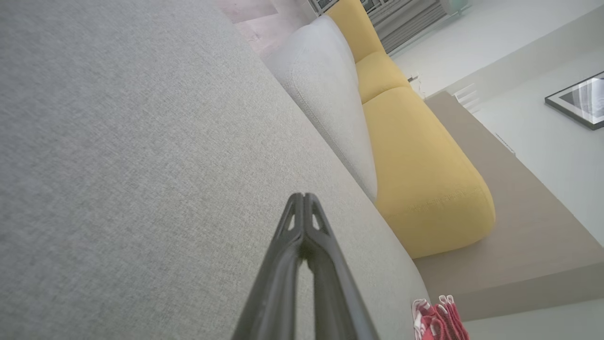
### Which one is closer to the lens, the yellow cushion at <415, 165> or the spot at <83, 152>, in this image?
the spot at <83, 152>

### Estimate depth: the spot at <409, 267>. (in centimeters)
63.0 centimeters

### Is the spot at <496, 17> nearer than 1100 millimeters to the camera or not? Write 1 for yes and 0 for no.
0

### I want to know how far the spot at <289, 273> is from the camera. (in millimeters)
67 millimeters

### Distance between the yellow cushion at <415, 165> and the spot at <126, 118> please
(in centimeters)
96.1 centimeters

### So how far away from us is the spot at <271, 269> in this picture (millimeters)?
66 millimeters

